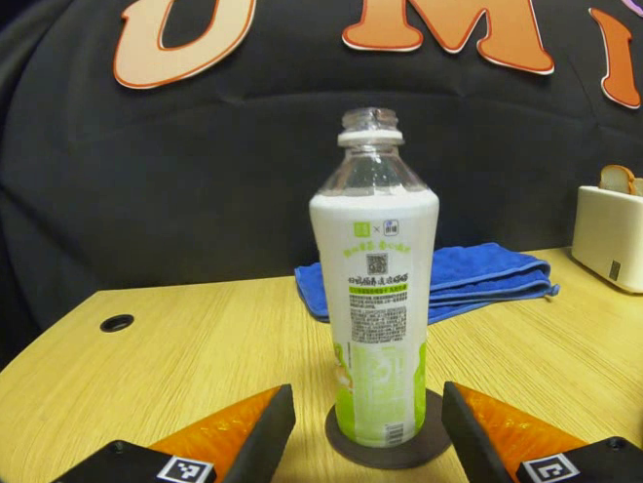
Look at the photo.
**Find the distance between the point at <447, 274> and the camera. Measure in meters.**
0.347 meters

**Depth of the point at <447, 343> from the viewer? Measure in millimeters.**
261 millimeters

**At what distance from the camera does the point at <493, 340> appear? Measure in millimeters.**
252 millimeters

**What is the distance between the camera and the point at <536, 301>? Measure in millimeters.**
305 millimeters

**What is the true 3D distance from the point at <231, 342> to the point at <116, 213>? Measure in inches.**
13.1 inches

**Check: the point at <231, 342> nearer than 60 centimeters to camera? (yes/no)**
yes

